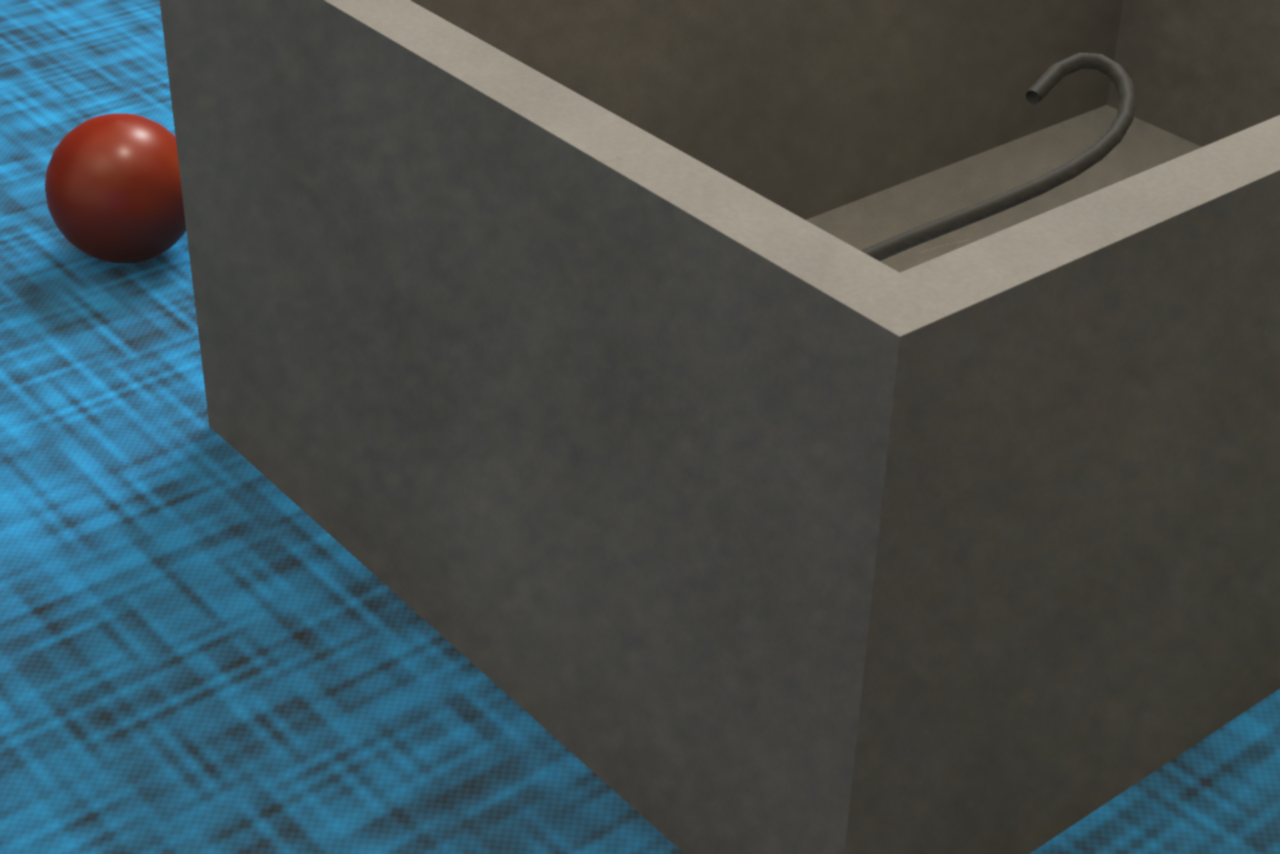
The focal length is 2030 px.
Could you estimate how far point 5,766 is from the camera?

About 35.9 centimeters

Could you work out the distance between the ball at 117,188 and point 5,766?

About 17.3 centimeters

How far is point 1129,345 to point 1162,804?

About 10.4 centimeters

Depth estimate for the ball at 117,188, please.

About 48.5 centimeters

Please verify whether the lens is less than 10 centimeters from point 860,597.

No

Judging from the image, how far is point 860,597 from point 629,468?

About 5.1 centimeters

Tell me the distance from the camera to point 602,41.

About 45.7 centimeters

